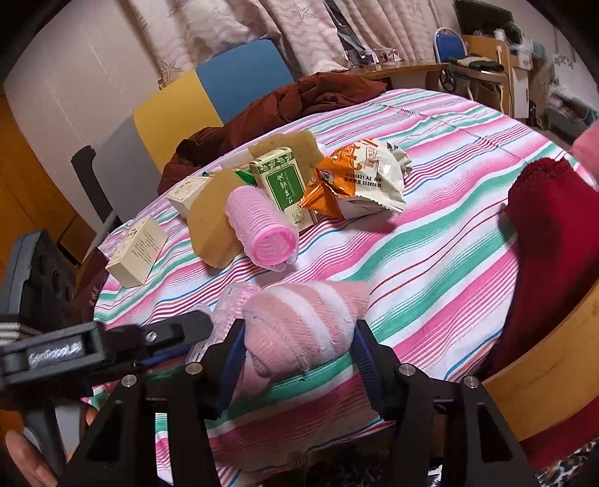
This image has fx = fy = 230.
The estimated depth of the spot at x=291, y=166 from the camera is 17.0 centimeters.
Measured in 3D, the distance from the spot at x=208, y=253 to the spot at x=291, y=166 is 10.2 centimeters.
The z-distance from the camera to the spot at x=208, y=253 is 19.2 centimeters.
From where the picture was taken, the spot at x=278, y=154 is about 16.3 centimeters away.
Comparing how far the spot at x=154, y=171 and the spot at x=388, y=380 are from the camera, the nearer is the spot at x=388, y=380.
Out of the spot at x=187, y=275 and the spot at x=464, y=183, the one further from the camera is the spot at x=187, y=275.
